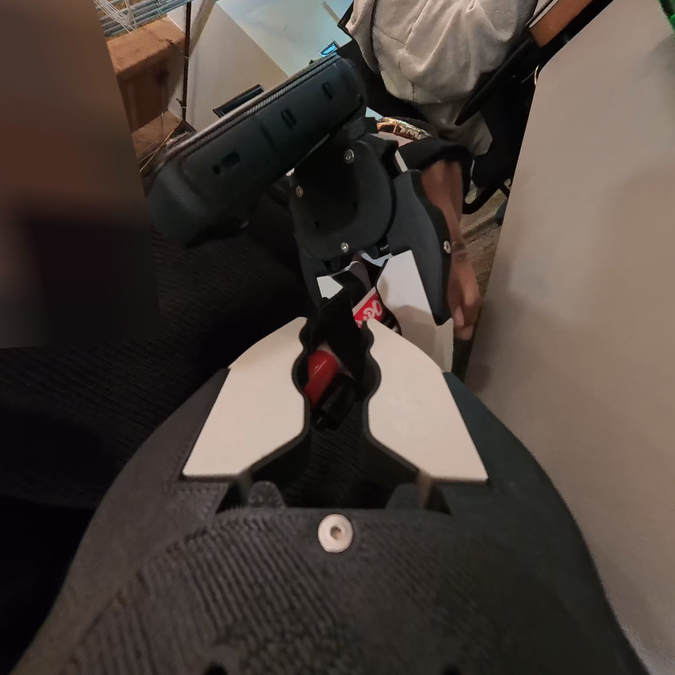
> Compare pixel [235, 432] with the beige panel at pixel [584, 292]: which one is closer to the camera? Answer in a sentence.
I'd say pixel [235, 432].
> Please report the distance between the lens and pixel [86, 476]. Use mm. No need to be exact. Tell me briefly.
Depth: 216 millimetres.
> depth from camera for pixel [175, 5]
Use mm. No need to be exact. Tell me briefly.
2743 millimetres, roughly.
> I'd like the distance from the camera to pixel [150, 75]. Use mm. No need to be exact. Tell me briefly.
About 3379 millimetres.
